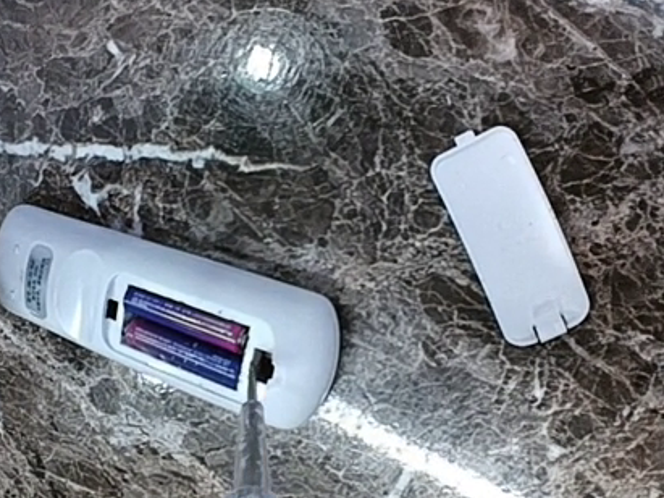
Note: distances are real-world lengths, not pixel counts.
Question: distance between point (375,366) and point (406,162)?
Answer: 0.063 m

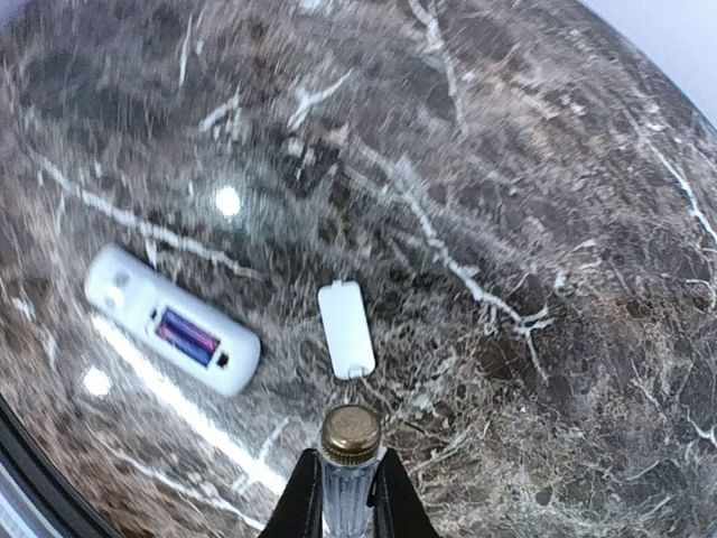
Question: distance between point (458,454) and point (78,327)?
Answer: 0.299 m

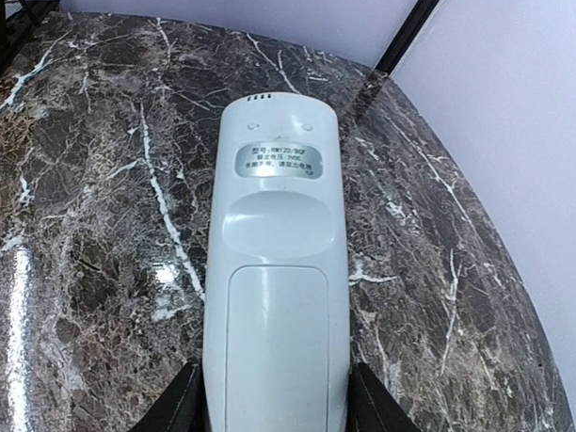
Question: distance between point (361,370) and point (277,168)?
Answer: 0.067 m

